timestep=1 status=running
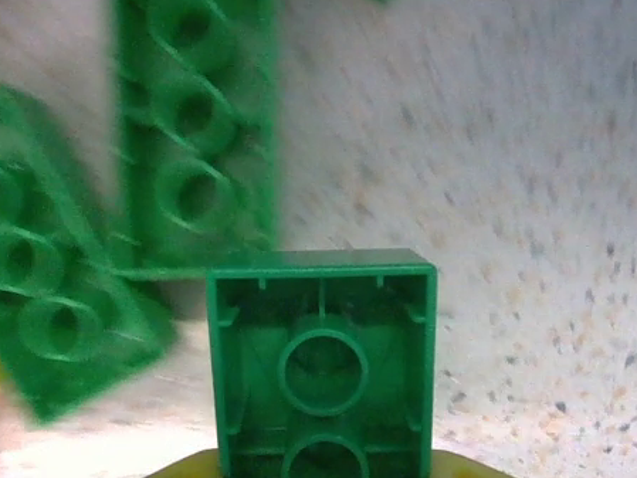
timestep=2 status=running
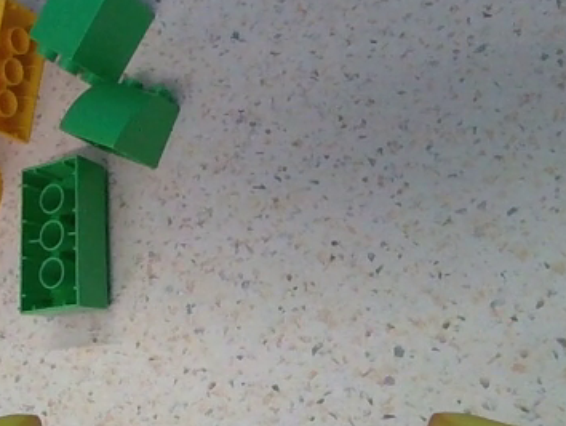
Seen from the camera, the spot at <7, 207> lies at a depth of 11.6 inches.
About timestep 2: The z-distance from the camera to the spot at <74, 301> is 9.7 inches.
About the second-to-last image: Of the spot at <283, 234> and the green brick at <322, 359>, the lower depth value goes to the green brick at <322, 359>.
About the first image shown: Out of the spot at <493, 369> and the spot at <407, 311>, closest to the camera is the spot at <407, 311>.
